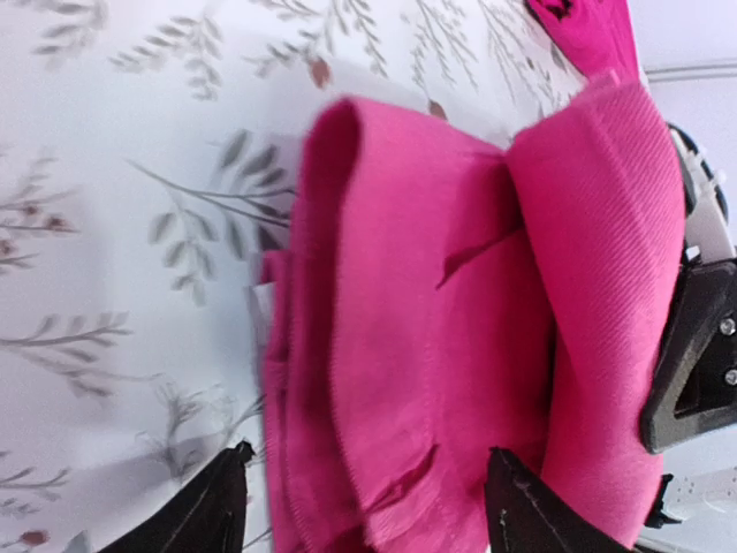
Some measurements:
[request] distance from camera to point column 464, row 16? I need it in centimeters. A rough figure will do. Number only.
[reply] 16
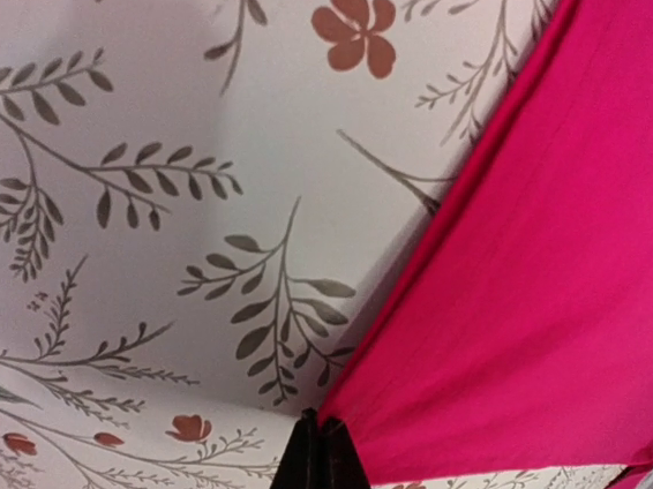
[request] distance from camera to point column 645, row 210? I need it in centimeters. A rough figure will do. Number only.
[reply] 11
